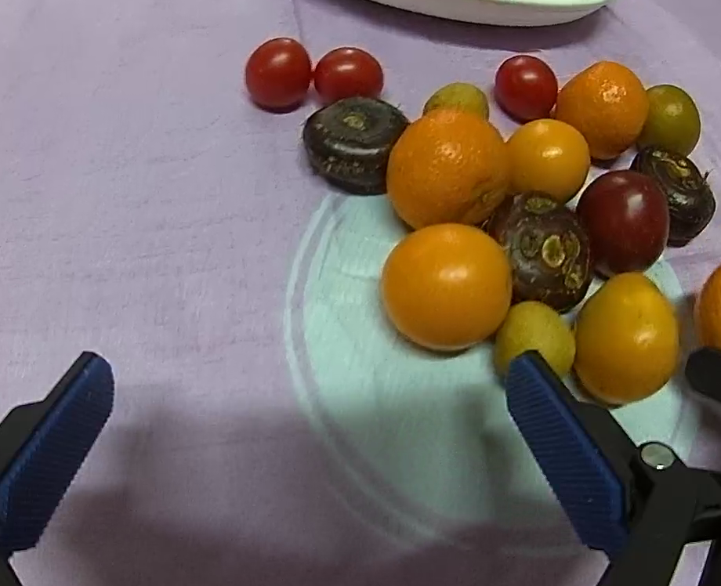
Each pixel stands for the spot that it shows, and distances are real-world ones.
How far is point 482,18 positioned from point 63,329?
24.0 centimetres

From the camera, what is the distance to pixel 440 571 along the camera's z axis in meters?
0.119

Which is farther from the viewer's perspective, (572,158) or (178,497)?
(572,158)

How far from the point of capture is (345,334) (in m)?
0.152

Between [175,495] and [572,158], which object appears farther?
[572,158]

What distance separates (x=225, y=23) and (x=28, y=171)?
0.132m

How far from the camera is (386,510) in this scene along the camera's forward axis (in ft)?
0.416

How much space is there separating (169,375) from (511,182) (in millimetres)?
134

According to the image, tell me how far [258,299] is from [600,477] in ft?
0.377

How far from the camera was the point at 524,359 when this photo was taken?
11.0 cm

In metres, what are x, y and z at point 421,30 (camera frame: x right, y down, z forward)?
(0.036, -0.142, 0.234)

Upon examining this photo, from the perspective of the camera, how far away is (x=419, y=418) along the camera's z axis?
14.1 cm

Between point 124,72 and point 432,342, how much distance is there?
0.633ft

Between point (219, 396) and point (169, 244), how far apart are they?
5.9 cm

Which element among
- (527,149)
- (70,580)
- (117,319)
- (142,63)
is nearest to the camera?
(70,580)

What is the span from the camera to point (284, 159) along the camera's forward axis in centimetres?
18.3

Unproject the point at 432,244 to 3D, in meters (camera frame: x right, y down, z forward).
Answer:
(0.020, -0.013, 0.133)

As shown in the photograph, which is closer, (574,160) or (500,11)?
(574,160)

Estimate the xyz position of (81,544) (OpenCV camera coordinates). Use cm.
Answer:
(-7.7, 7.8, 11.0)

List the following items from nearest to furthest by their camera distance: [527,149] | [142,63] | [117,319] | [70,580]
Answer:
[70,580] < [117,319] < [527,149] < [142,63]

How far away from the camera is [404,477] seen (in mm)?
132

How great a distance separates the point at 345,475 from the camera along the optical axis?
0.131 m

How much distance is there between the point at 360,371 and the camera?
14.6 cm
